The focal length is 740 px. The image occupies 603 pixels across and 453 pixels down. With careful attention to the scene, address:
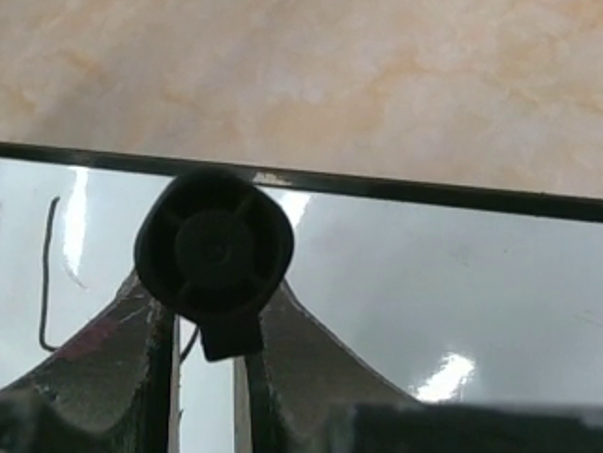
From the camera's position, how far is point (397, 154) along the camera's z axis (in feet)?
1.416

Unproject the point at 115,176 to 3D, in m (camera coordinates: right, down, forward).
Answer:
(-0.059, -0.016, 0.229)

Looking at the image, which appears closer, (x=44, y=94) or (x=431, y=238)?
(x=431, y=238)

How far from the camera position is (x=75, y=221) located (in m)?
0.239

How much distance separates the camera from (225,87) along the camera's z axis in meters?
0.490

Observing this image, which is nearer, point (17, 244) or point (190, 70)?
point (17, 244)

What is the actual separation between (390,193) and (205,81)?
330 millimetres

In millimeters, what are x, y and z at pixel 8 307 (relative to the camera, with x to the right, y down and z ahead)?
(-104, 29, 256)

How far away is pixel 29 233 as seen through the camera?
0.247 metres

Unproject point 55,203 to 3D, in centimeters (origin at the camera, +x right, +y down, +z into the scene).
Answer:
(-8.3, -0.8, 24.1)

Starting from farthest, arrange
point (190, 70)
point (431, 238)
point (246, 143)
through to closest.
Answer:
1. point (190, 70)
2. point (246, 143)
3. point (431, 238)

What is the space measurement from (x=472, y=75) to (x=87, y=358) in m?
0.392

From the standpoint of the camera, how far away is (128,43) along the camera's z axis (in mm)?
536

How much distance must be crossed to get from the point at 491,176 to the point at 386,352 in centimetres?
22.6

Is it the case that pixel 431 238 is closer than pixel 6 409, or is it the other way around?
pixel 6 409

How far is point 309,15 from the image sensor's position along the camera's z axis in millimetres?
500

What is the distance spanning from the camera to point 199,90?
0.496 m

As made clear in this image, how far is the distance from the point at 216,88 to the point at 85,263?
0.898 ft

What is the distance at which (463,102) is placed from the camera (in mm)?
437

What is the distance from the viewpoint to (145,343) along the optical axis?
0.095 m

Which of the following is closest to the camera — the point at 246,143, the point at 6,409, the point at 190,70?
the point at 6,409

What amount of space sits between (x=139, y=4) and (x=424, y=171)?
0.276 meters

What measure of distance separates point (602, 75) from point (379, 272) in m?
0.279
